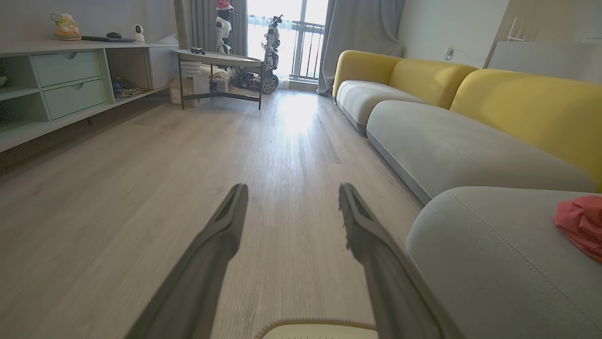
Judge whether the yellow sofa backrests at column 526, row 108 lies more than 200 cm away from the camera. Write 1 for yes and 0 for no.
0
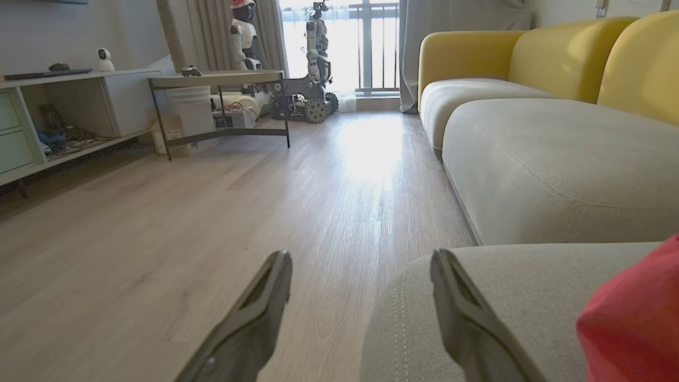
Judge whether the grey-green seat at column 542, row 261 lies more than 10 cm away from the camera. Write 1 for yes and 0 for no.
1
